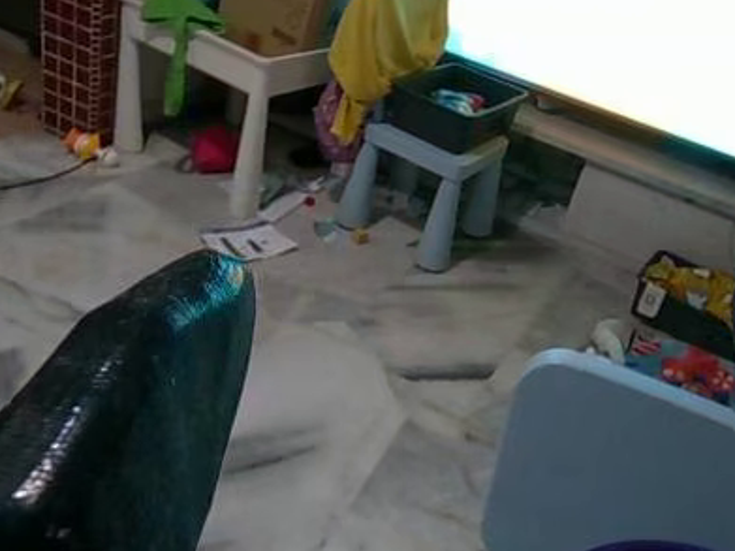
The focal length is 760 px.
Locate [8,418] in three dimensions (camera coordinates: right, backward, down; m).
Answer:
(-0.030, -0.069, 0.012)

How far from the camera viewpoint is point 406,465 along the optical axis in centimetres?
129.6

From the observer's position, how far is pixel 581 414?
1.846 feet

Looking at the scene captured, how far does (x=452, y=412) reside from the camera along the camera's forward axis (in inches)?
56.10

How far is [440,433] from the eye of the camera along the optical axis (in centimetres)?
137.3

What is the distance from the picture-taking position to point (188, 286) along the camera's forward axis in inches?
3.46

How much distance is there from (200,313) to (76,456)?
0.023 meters

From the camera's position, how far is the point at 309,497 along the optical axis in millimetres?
1209

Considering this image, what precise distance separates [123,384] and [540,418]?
1.763 feet

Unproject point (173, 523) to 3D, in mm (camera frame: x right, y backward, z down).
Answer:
(-19, -77, 24)

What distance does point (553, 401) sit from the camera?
1.866ft

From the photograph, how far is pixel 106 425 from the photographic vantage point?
67 millimetres

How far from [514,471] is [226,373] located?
1.770 ft

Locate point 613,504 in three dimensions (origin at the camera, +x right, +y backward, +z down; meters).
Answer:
(0.185, -0.573, 0.171)

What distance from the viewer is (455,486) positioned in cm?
128.0
